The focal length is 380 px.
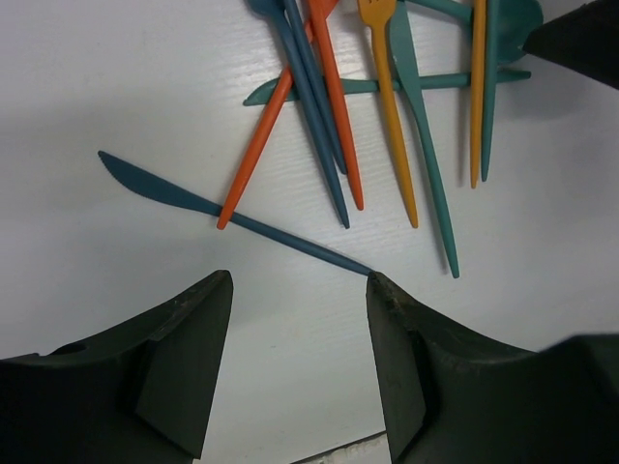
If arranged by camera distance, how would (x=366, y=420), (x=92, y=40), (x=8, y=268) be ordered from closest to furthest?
(x=92, y=40) < (x=8, y=268) < (x=366, y=420)

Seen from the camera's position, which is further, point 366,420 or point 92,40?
point 366,420

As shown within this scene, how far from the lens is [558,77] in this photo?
0.840 feet

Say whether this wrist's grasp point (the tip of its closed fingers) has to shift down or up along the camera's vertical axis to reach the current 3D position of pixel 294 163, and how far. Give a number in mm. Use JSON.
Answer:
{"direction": "up", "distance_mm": 61}

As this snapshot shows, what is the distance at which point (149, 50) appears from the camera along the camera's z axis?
19.3cm

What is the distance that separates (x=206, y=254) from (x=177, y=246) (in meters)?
0.018

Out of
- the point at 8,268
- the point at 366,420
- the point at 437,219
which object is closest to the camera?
the point at 8,268

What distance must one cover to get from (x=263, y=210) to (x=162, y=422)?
0.162 metres

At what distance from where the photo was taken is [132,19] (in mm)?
187

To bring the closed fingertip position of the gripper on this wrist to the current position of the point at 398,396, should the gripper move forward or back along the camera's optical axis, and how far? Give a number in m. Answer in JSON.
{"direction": "back", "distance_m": 0.052}

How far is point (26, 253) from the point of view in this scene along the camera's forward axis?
0.208m

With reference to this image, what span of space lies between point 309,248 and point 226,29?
13.4 cm

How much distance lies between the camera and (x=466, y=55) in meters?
0.235

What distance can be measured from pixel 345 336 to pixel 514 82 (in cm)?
21.0

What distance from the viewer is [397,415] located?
0.326 ft

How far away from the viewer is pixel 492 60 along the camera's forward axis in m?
0.229

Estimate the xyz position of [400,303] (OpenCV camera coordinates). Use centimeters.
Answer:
(2.5, 1.8, 10.6)

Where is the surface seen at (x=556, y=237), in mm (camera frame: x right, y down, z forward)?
(196, 0, 300)

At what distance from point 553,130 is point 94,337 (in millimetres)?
305

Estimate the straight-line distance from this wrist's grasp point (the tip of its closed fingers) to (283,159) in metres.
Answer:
0.101

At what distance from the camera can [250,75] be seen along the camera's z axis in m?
0.209

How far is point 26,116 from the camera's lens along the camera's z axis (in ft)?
0.619

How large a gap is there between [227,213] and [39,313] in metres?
0.126

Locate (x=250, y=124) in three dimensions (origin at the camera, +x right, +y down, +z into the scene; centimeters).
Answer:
(-3.5, -6.5, 21.6)

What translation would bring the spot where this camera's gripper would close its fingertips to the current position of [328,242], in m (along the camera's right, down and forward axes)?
(0.017, -0.013, 0.102)

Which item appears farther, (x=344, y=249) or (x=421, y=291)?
(x=421, y=291)
